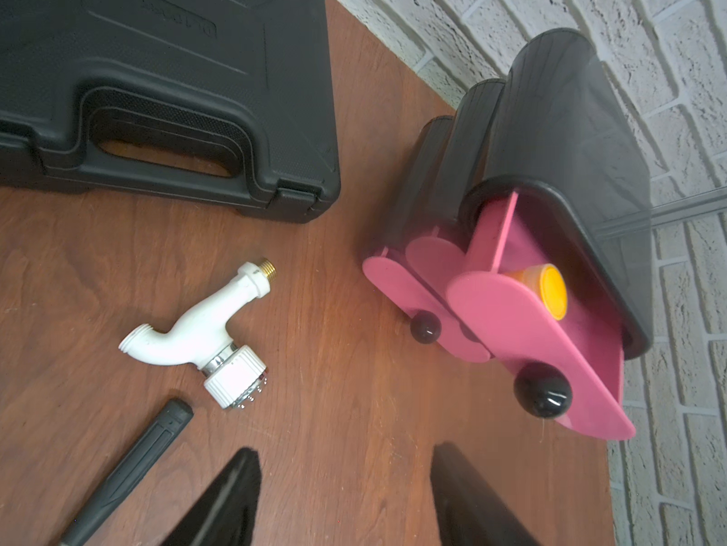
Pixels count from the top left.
The spot at pixel [307, 217] vs the spot at pixel [38, 371]: is the first one nearer the camera? Answer yes or no.
Answer:
No.
What's the depth of the spot at pixel [521, 222] in this frame?
Answer:
21 cm.
Now find how far the spot at pixel [221, 491] is from the spot at pixel [212, 25].
Answer:
25 cm.
Is the spot at pixel [212, 25] or is the spot at pixel [69, 161] the farther one from the camera?
Answer:
The spot at pixel [212, 25].
depth of the spot at pixel [221, 491]
Answer:
7 cm.
What's the as-the-crow-flies distance from the spot at pixel [521, 222] to the spot at pixel [445, 377]?
Answer:
21 cm.
